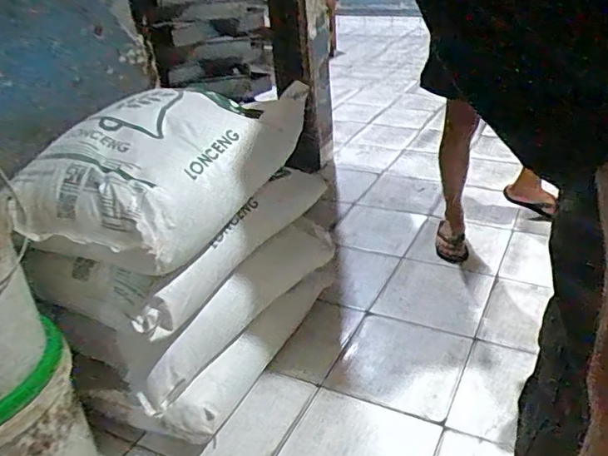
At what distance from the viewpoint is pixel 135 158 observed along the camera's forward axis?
98.7cm

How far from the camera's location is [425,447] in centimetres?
110.2

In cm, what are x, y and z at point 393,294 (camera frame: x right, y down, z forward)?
(27.0, 20.1, 158.4)

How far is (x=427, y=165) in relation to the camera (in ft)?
7.93

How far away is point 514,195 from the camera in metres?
1.88

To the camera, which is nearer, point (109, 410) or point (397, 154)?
point (109, 410)

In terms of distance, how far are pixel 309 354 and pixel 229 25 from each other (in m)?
1.13

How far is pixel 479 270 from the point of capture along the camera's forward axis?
164.5 centimetres

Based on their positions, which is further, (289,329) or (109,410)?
(289,329)

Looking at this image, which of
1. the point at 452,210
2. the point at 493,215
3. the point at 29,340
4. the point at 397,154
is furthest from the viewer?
the point at 397,154

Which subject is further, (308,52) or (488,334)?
(308,52)

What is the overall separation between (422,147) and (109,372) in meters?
1.96

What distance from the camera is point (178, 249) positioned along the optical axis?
37.50 inches

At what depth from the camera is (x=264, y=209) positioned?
1.22 m

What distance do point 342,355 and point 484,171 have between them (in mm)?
1115

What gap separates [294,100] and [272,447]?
798mm

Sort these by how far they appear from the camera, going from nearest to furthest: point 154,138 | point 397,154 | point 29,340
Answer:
point 29,340 → point 154,138 → point 397,154

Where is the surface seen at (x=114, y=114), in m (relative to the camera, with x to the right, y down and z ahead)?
(-0.377, -0.227, 1.094)

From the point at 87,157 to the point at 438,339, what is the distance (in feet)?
3.13

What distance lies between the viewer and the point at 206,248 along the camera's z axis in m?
1.04

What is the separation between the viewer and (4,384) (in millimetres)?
811

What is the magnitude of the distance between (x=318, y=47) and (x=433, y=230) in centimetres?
86.7

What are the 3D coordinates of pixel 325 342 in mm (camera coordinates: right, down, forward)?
(58, 303, 1412)
